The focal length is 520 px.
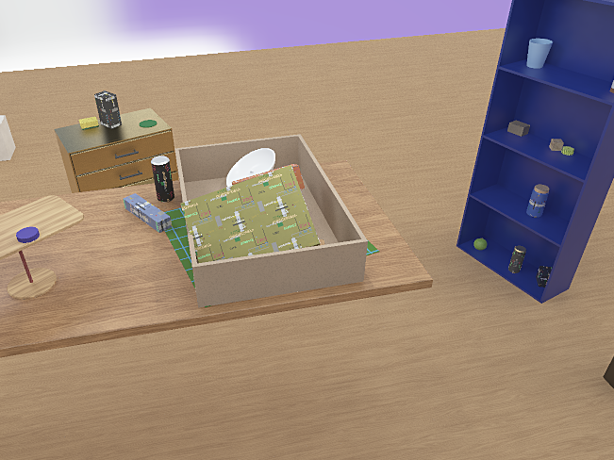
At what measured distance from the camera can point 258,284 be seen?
1198mm

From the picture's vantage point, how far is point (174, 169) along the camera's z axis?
8.900 ft

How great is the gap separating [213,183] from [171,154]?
1111mm

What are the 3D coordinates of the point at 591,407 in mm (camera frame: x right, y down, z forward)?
(1042, 654, 2019)

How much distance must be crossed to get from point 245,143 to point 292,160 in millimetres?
172

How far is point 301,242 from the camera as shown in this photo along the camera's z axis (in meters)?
1.213

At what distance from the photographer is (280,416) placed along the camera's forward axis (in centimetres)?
193.2

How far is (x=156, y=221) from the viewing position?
1.411 metres

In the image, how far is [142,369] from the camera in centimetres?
208.3

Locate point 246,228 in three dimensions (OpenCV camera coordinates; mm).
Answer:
(-142, -3, 1222)

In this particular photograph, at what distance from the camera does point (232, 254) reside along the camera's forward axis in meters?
1.207

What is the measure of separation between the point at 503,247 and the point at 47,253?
2245 mm

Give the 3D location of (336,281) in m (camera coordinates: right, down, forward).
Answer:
(0.068, 0.122, 1.257)

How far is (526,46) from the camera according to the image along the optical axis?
231.6 cm

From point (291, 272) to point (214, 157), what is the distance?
59.9cm

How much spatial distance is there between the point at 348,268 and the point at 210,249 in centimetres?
32.6

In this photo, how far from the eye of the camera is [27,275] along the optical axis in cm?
121.9

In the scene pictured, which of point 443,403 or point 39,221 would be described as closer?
point 39,221

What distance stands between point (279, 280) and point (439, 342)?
1.273 meters
